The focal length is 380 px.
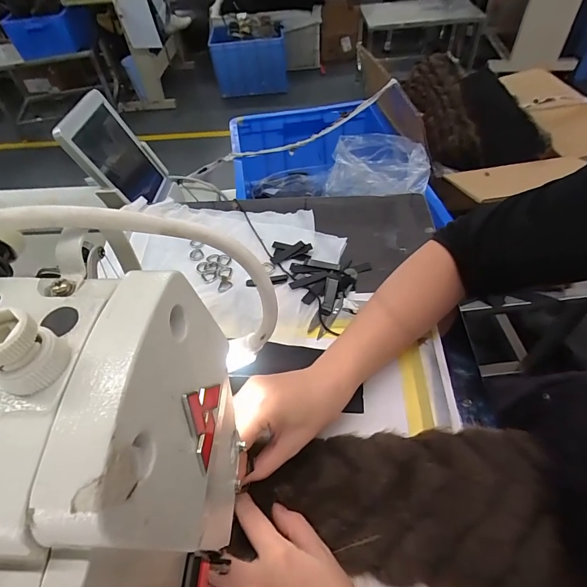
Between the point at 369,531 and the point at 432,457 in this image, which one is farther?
the point at 432,457

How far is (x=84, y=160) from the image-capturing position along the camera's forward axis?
576mm

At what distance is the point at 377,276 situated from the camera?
473mm

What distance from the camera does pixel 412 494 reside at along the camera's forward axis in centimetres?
30.7

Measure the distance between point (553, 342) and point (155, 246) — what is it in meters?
0.99

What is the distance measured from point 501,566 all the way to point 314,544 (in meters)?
0.13

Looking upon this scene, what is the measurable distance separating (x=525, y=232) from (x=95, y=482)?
346 mm

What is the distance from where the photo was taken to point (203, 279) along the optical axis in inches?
19.10

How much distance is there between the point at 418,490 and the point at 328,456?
76 millimetres

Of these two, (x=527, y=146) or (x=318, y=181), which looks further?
(x=318, y=181)

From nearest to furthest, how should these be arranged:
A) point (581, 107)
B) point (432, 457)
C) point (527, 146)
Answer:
point (432, 457) → point (527, 146) → point (581, 107)

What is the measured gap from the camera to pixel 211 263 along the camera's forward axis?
0.50 m

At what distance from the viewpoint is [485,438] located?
1.088 feet

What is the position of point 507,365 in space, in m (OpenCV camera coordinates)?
(0.584, 0.195, 1.032)

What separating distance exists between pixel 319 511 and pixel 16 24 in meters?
2.69

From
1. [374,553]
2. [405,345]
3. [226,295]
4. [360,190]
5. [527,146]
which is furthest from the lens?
[527,146]

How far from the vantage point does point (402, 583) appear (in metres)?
0.28

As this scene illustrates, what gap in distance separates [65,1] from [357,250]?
8.731 feet

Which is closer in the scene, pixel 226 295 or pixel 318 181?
pixel 226 295

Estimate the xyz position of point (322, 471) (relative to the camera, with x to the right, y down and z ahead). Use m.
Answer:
(0.024, 0.150, 0.324)

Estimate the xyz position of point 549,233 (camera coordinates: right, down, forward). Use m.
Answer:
(0.215, -0.051, 0.315)

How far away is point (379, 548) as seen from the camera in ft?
0.94

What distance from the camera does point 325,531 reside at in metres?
0.30
